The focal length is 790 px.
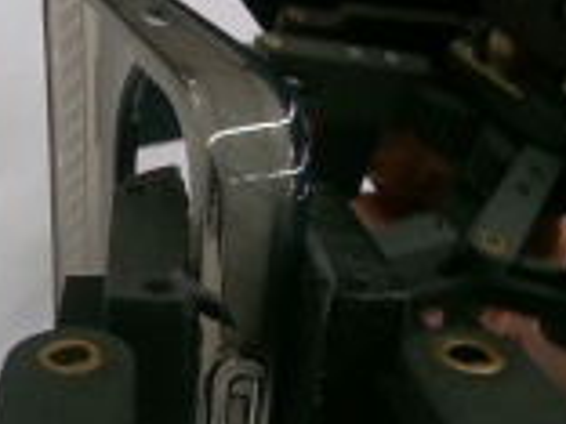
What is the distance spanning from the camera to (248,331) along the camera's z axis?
0.273 feet

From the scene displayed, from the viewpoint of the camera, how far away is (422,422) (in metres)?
0.06

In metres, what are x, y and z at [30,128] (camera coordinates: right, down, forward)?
(-0.101, -0.034, 0.304)

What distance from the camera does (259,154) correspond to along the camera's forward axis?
0.281 ft

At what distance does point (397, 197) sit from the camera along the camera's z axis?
261 mm

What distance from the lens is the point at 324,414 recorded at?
0.07 meters

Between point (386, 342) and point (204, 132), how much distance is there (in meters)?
0.03

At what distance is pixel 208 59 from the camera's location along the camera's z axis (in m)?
0.10

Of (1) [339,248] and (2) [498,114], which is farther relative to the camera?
(2) [498,114]

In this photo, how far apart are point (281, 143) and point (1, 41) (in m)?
0.26

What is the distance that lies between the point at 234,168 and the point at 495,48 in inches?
6.88

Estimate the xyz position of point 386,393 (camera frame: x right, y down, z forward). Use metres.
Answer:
(0.009, 0.016, 0.071)

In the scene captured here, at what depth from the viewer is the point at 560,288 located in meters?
0.18

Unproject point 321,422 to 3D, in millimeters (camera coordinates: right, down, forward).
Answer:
(3, 19, 74)

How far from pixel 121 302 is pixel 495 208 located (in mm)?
137

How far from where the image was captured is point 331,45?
23.7 centimetres

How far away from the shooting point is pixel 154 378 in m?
0.07

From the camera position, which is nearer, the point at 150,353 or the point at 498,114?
the point at 150,353

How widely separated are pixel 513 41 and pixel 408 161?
4.7cm

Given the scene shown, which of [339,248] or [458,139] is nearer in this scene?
[339,248]

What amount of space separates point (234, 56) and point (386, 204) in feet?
0.55
